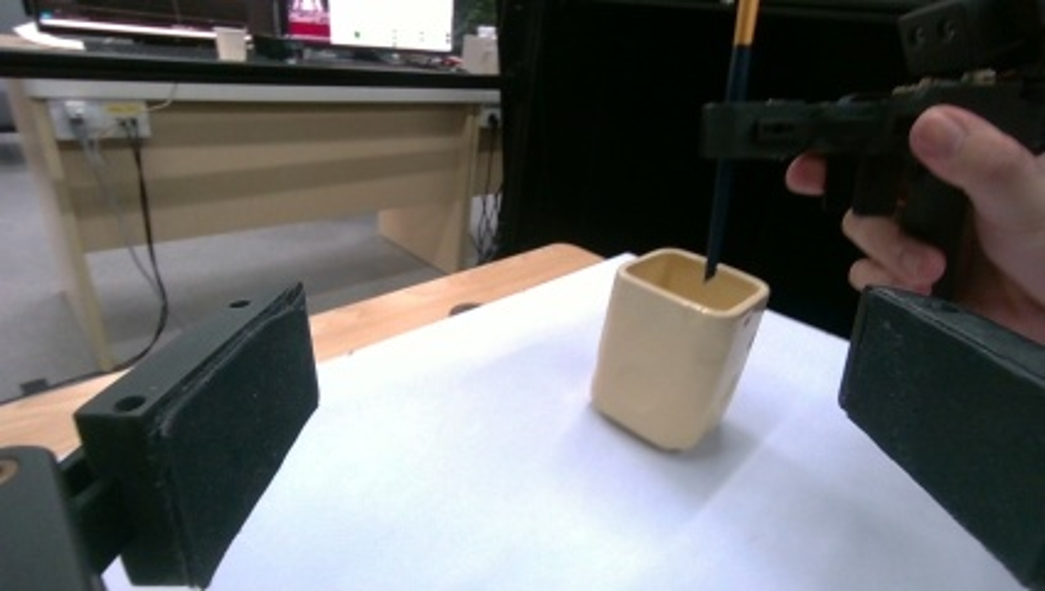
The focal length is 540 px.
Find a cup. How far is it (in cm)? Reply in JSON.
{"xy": [681, 328], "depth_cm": 31.9}
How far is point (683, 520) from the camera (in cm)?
31.1
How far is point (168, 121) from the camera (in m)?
1.279
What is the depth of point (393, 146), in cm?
173.4
